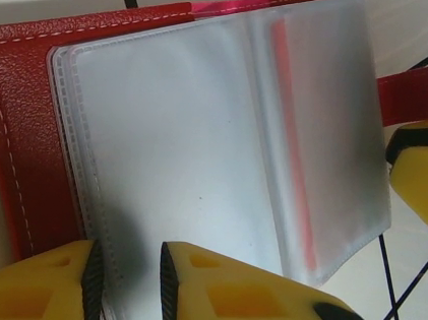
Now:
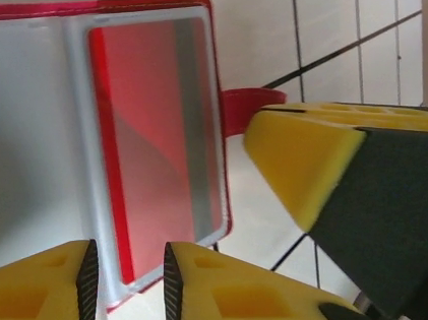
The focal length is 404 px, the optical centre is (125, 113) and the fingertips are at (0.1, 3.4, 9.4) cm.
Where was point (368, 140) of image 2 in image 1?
out of view
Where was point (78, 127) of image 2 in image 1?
[263, 116]
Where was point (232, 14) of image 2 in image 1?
[379, 0]
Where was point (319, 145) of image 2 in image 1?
out of view
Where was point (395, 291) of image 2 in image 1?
out of view
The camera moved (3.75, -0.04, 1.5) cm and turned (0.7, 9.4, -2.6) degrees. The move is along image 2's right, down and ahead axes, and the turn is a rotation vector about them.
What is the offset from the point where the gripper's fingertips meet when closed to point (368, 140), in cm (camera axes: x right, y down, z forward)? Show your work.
In image 1: out of view, so can't triangulate
Depth ≈ 11.3 cm
Right of the camera = (x - centre x) · depth / focal length = (368 - 125) · 11.3 / 404 = 6.8 cm
Down from the camera = (y - centre y) · depth / focal length = (140 - 113) · 11.3 / 404 = 0.8 cm
From the fingertips = (right, down, depth) - fingertips = (6.8, 0.8, 11.3) - (0.1, 3.4, 9.4) = (6.7, -2.6, 1.9) cm
Between the fingers? no
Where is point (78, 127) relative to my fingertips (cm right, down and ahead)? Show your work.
In image 1: (263, 116)
Lens distortion: small
Corrected for the turn = (263, 116) rotated by (-0.7, -9.4, 2.6) degrees = (192, 125)
Shift in x = 192 - 78 = 114 px
Pixels from centre = 192 - 125 = 67 px
Depth = (focal length · move right - pixels from centre · move ahead) / shift = (404 · 3.75 - 67 · 1.5) / 114 = (1515 - 100.5) / 114 = 1414.5 / 114 = 12.4 cm
Right of the camera = (x - centre x) · depth / focal length = (78 - 125) · 12.4 / 404 = -1.4 cm
Down from the camera = (y - centre y) · depth / focal length = (127 - 113) · 12.4 / 404 = 0.4 cm
From the fingertips = (right, down, depth) - fingertips = (-1.4, 0.4, 12.4) - (0.1, 3.4, 9.4) = (-1.5, -3.0, 3.0) cm
Between the fingers? no
